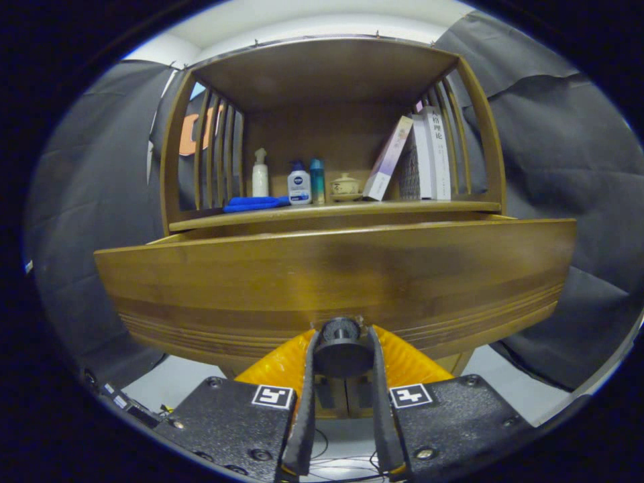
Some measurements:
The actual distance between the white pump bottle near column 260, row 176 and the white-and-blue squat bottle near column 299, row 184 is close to 0.12m.
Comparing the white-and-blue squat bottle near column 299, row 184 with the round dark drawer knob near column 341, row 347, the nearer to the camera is the round dark drawer knob.
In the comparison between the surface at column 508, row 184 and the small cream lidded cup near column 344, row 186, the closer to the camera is the small cream lidded cup near column 344, row 186.
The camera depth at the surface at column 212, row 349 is 0.15m.
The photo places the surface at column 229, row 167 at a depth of 0.50m.
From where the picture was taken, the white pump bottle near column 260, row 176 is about 0.56m away.
